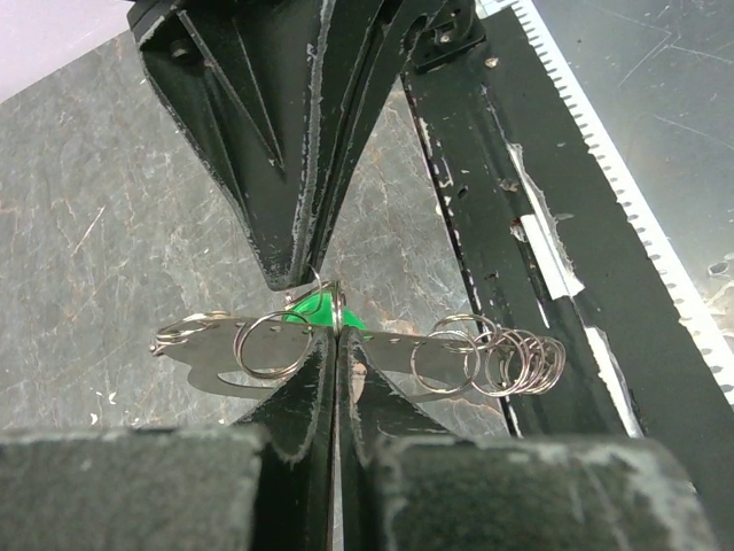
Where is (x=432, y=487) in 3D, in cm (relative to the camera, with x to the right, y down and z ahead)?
(0.4, 1.4, 3.2)

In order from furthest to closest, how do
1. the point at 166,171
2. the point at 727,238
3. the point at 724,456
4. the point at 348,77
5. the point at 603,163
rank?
the point at 166,171 → the point at 603,163 → the point at 727,238 → the point at 724,456 → the point at 348,77

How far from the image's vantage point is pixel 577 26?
426mm

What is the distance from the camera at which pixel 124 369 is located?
44.9cm

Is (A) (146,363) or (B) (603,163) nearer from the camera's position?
(B) (603,163)

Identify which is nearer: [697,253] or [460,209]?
[697,253]

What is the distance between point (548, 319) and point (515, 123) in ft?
0.551

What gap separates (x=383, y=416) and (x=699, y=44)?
1.408 ft

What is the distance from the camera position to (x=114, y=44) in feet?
2.414

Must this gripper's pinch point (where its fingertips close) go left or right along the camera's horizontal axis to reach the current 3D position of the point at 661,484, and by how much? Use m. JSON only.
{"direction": "right", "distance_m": 0.028}

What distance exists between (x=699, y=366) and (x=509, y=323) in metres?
0.108

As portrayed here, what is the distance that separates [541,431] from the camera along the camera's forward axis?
0.306m

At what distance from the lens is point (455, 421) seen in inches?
12.88

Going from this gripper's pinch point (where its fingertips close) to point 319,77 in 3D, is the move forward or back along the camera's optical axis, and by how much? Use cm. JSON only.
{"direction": "back", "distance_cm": 3.6}

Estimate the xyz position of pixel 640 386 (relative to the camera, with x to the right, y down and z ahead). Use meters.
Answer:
(0.160, 0.065, 0.296)

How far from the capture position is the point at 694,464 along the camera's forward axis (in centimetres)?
27.0

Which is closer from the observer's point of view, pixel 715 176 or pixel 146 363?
pixel 715 176

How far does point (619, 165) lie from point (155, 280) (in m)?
0.419

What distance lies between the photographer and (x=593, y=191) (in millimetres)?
357

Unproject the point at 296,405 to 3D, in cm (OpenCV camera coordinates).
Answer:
(-1.3, 2.4, 8.9)

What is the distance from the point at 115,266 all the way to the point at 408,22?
0.482 meters

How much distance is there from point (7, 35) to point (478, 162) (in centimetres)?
79.3

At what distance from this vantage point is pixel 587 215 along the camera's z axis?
352mm

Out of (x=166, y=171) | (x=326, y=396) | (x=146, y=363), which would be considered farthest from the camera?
(x=166, y=171)

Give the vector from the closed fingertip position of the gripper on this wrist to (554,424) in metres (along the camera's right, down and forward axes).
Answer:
(0.122, 0.071, 0.156)

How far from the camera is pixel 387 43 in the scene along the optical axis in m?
0.120

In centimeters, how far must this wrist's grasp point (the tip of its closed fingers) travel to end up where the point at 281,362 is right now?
1.9
